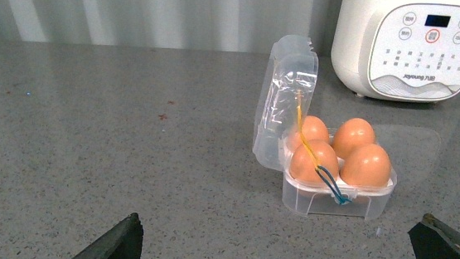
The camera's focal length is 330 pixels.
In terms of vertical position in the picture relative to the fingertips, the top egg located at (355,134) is further up.
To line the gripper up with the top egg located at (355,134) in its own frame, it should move 0.096 metres right and 0.071 metres down.
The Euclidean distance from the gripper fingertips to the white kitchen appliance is 0.440 metres.
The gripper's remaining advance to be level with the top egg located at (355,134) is 0.207 metres.
